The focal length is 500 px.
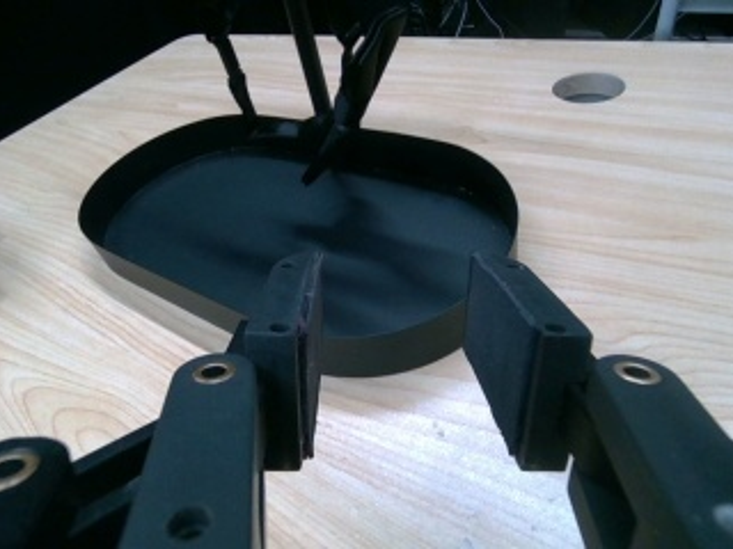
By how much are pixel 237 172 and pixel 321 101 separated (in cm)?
10.3

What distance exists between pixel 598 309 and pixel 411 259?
0.095m

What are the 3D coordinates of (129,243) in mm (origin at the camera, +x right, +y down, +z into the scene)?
(-161, -21, 334)

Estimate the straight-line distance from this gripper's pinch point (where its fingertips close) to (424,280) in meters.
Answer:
0.148

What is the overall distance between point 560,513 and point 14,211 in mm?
451

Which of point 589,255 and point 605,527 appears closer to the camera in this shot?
point 605,527

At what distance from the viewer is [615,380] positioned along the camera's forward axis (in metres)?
0.067

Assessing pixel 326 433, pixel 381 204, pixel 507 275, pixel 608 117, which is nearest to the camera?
pixel 507 275

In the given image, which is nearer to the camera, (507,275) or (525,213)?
(507,275)

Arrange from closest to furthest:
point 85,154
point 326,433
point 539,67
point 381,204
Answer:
point 326,433, point 381,204, point 539,67, point 85,154

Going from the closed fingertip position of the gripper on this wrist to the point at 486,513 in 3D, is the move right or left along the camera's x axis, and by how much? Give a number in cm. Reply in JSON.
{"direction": "right", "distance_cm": 3.6}

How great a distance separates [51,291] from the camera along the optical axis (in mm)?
316

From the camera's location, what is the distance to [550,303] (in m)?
0.082

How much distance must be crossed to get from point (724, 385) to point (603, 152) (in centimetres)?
16.9

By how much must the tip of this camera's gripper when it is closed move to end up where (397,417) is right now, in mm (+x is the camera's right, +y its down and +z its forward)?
(7, 53, 96)

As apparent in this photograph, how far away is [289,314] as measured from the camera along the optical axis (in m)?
0.078

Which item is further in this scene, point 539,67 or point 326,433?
point 539,67

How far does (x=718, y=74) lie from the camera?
0.351 meters

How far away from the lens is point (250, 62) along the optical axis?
0.545 meters

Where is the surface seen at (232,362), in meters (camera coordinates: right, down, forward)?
(-0.019, 0.013, 0.072)

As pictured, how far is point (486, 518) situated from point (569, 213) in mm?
172

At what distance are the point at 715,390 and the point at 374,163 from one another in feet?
0.738

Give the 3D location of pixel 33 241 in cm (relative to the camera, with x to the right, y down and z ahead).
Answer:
(-25.2, -2.5, 36.7)

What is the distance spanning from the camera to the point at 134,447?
65 millimetres

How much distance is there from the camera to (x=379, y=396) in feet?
0.711

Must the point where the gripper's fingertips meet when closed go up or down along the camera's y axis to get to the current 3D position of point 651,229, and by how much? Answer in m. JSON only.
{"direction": "up", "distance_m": 0.029}

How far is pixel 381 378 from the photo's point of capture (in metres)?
0.223
